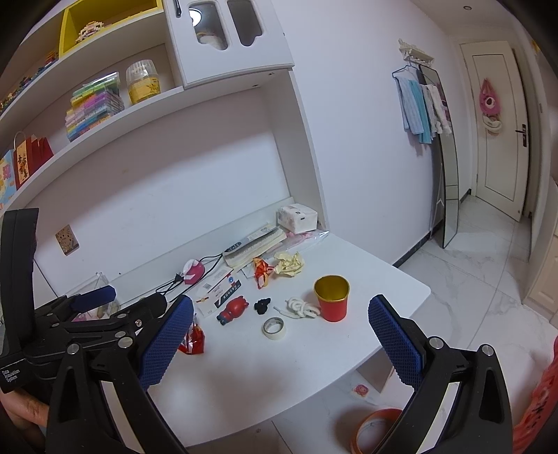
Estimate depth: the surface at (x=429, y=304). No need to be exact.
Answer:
about 42 in
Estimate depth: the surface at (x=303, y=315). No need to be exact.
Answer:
about 17 in
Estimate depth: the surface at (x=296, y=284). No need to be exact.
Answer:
about 21 in
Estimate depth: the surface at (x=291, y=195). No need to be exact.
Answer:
about 32 in
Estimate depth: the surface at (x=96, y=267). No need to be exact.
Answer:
about 22 in
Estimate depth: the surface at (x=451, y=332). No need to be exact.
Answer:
about 33 in
